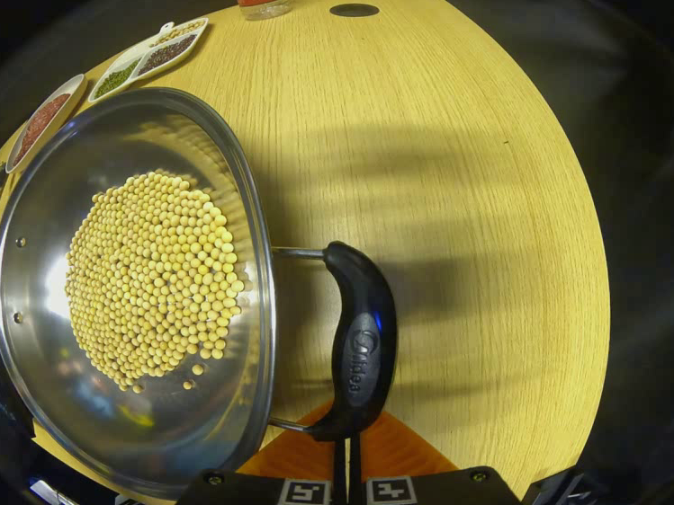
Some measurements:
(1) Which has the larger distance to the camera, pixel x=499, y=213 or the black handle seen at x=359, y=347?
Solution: Pixel x=499, y=213.
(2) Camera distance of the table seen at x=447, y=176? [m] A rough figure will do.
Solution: 0.17 m.
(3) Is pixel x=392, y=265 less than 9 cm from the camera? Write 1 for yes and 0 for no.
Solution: 0
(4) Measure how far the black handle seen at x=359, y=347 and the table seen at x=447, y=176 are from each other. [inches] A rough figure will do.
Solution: 6 in.
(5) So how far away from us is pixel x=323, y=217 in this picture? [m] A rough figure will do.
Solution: 0.17 m.
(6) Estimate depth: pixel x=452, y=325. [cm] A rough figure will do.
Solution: 15 cm.
